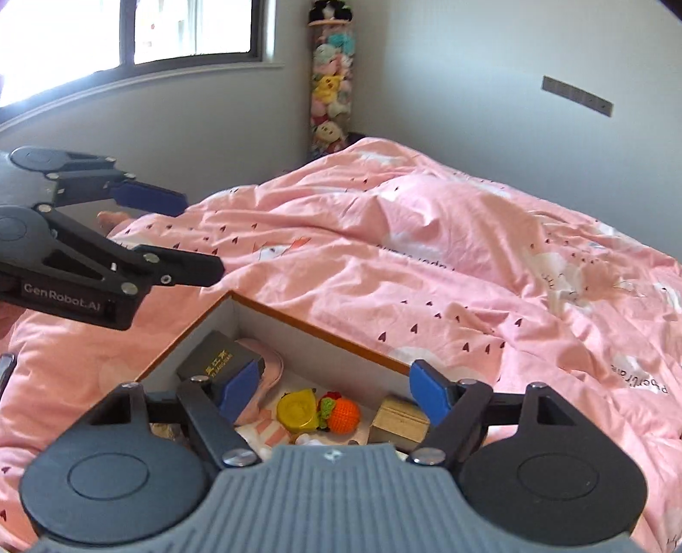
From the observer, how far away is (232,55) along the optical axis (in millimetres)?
1381

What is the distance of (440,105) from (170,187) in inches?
61.67

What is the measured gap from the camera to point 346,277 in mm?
533

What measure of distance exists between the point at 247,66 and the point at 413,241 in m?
1.452

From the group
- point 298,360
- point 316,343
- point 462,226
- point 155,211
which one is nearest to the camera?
point 155,211

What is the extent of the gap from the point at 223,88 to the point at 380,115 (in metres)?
1.017

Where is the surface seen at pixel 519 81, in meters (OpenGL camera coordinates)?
(0.992, 1.092, -1.341)

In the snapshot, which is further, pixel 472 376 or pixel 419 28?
pixel 419 28

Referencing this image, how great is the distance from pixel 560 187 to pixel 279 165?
1.713m

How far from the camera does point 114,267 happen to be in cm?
10.6

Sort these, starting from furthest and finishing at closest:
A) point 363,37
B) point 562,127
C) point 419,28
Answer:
1. point 363,37
2. point 419,28
3. point 562,127

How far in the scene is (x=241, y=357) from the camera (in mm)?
337

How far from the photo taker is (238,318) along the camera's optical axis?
39.3 cm

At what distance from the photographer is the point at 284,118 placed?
180.7 cm

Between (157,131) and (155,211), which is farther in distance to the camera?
(157,131)

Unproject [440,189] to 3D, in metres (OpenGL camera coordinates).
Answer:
(0.213, 0.187, -0.651)

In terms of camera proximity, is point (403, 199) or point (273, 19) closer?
point (403, 199)

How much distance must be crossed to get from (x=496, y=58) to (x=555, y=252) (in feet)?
4.753

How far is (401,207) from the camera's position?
64.3 cm

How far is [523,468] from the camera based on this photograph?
0.154 ft

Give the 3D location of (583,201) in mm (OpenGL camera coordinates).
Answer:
(1393, 447, -1432)

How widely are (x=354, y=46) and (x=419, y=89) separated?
520 mm

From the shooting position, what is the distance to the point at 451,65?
1.507m
